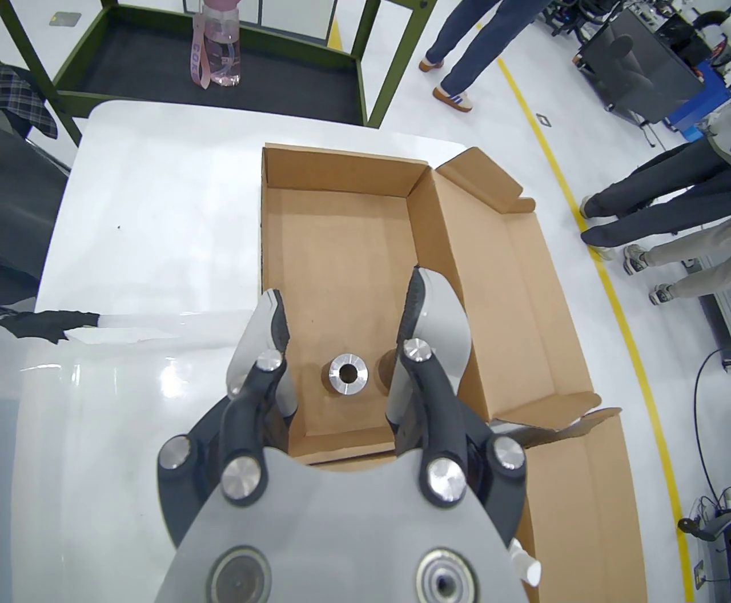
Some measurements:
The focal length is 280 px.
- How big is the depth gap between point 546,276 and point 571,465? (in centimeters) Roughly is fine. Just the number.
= 12
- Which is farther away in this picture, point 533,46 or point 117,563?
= point 533,46
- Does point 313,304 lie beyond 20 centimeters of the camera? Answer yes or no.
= Yes
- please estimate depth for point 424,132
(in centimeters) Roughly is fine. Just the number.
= 143
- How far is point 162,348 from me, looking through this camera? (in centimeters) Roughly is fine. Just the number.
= 27
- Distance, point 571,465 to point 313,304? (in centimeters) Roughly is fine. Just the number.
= 38
